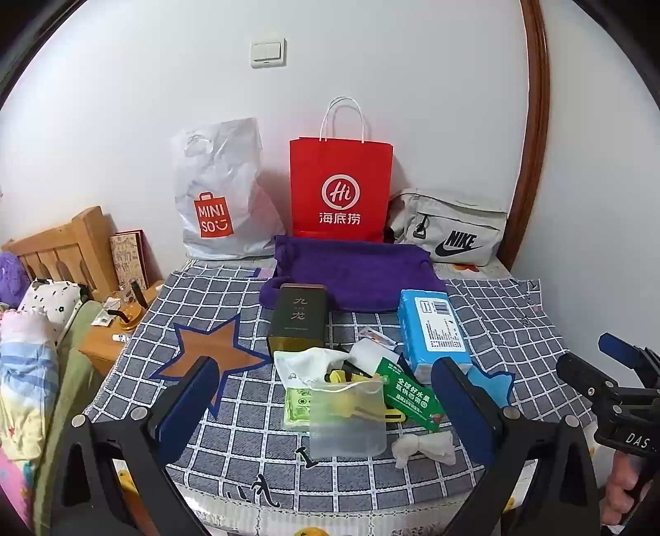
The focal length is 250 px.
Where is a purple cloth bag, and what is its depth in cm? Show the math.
Position in the image: (355, 274)
Opposite edges: (273, 272), (439, 278)
Span in pixels = √((439 - 273)² + (278 - 272)²) = 166 px
Actual span ≈ 34.7 cm
Distance = focal length · actual span / span in pixels = 250 · 34.7 / 166 = 52.3 cm
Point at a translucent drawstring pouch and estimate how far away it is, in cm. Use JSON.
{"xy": [347, 421], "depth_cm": 25.0}
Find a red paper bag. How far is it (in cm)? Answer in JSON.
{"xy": [340, 190], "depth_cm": 54.4}
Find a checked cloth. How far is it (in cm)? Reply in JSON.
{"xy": [495, 313], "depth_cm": 46.5}
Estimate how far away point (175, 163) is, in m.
0.43
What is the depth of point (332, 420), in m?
0.25
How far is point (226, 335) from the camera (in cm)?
39.7
